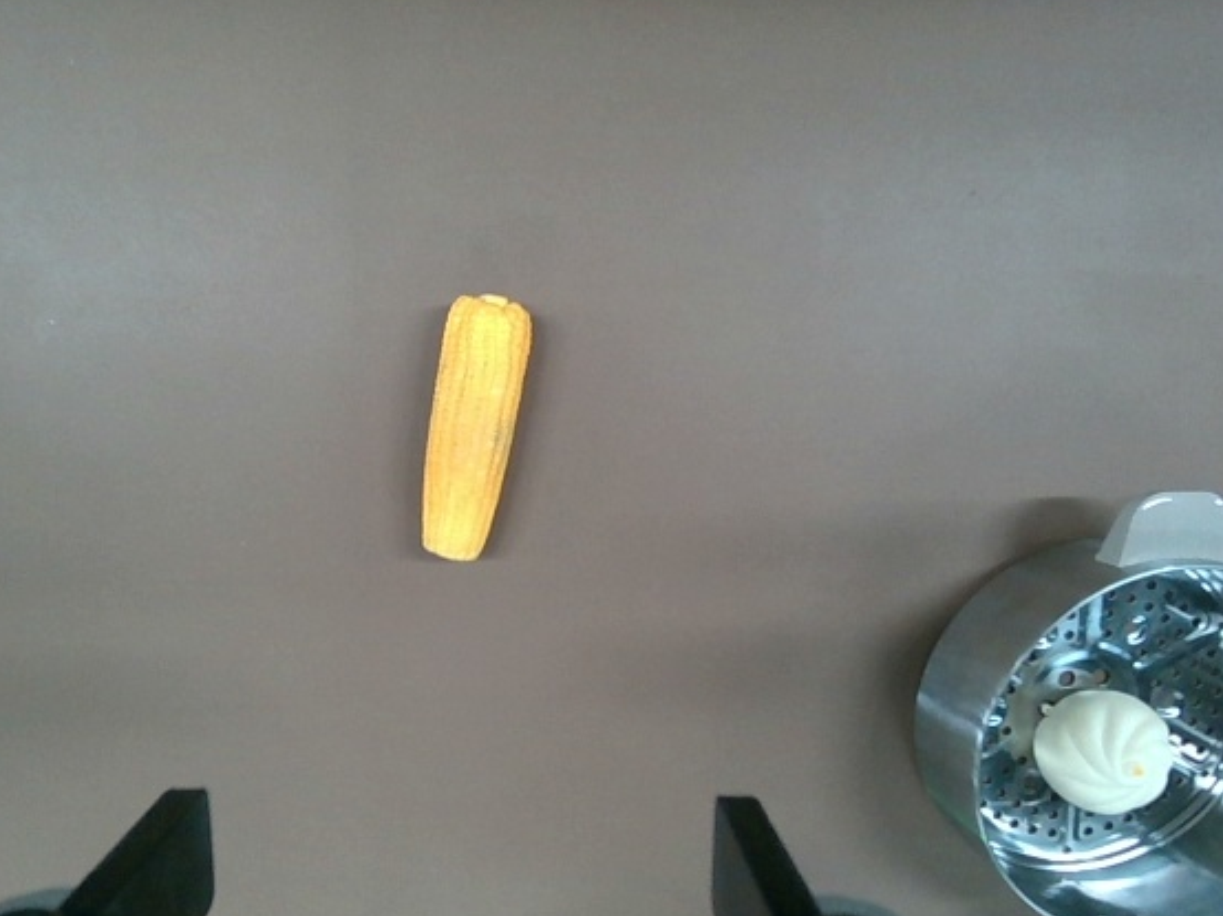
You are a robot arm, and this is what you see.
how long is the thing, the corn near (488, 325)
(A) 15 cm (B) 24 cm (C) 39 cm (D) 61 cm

(A)

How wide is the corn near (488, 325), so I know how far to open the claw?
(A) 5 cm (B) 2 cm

(A)

